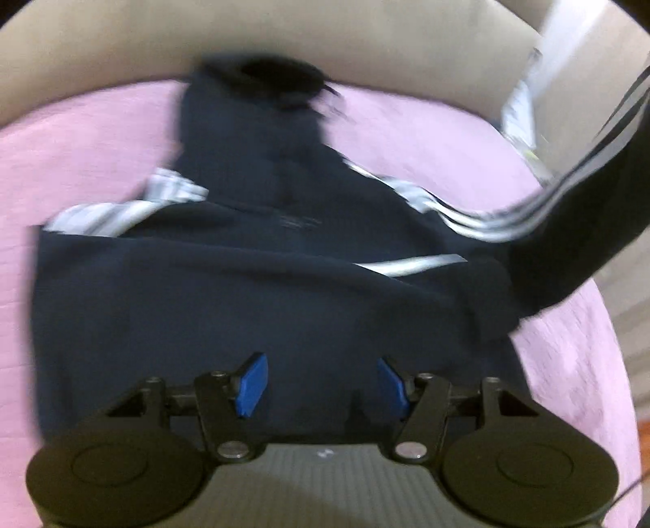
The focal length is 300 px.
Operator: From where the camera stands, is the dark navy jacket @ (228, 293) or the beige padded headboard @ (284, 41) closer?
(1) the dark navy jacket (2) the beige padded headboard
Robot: (1) the dark navy jacket
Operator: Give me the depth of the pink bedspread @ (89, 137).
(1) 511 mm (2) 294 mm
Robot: (2) 294 mm
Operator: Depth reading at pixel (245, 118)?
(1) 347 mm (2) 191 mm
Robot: (1) 347 mm
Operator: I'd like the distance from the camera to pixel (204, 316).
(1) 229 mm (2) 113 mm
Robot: (1) 229 mm
